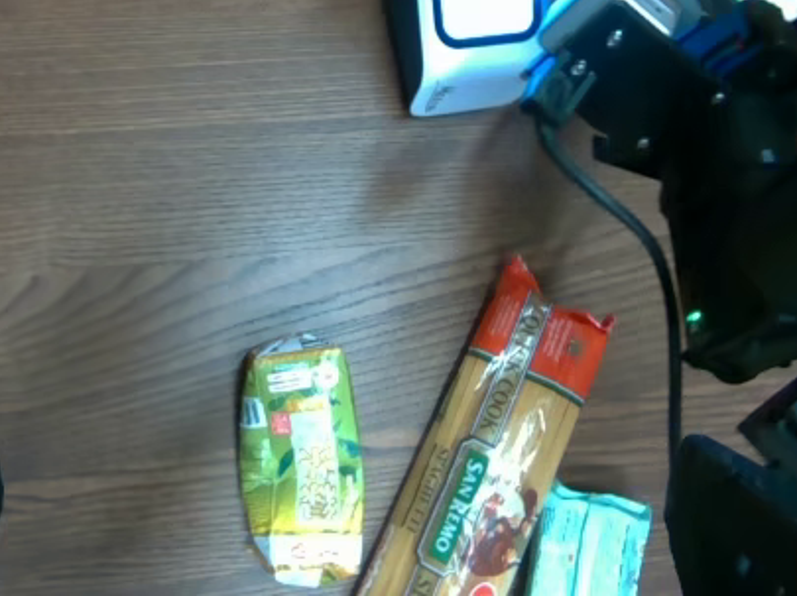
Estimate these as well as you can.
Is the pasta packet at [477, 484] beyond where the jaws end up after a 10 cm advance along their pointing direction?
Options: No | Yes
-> Yes
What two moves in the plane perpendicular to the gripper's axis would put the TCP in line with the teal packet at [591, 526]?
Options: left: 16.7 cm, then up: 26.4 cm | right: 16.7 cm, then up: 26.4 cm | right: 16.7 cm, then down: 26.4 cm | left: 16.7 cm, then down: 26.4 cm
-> right: 16.7 cm, then down: 26.4 cm
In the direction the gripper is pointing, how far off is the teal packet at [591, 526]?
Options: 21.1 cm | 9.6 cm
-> 21.1 cm
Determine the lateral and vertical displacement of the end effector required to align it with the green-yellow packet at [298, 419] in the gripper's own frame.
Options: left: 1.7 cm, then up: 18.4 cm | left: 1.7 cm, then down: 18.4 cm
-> left: 1.7 cm, then down: 18.4 cm
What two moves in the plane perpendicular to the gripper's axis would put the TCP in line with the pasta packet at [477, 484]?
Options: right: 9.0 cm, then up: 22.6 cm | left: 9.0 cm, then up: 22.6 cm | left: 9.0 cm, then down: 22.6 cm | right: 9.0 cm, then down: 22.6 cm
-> right: 9.0 cm, then down: 22.6 cm
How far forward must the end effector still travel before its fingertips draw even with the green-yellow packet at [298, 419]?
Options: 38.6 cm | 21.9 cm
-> 21.9 cm
